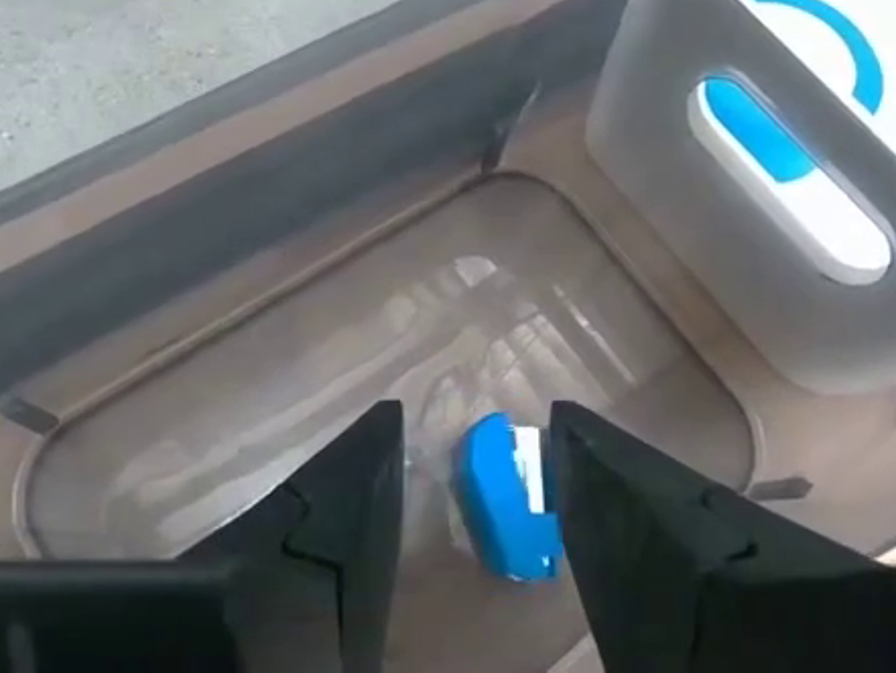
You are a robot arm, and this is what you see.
Operator: To get my fingers lined up with the grey bin located at <277, 409>, which way and how far do I move sideways?
Robot: left 48 millimeters
Operator: From this vantage point, how far off is the grey bin located at <277, 409>?
Robot: 175 millimeters
